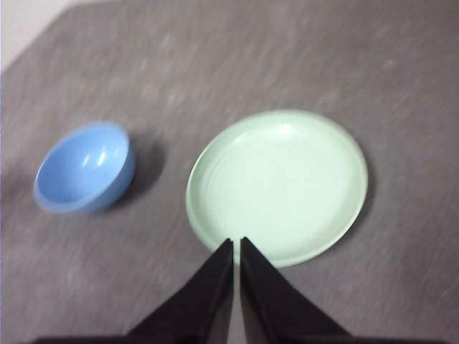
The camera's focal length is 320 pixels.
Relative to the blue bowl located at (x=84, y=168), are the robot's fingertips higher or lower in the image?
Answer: lower
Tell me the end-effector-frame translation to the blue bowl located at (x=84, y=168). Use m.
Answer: 0.220 metres to the left / 0.096 metres down / 0.341 metres forward
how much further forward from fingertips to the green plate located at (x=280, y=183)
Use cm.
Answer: around 24.5 centimetres
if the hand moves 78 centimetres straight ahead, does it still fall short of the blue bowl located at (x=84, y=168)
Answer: no
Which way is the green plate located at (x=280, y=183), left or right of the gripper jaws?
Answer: right
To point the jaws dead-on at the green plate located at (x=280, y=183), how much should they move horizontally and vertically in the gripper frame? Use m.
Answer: 0.052 metres to the right / 0.079 metres down
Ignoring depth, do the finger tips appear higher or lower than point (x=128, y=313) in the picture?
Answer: higher
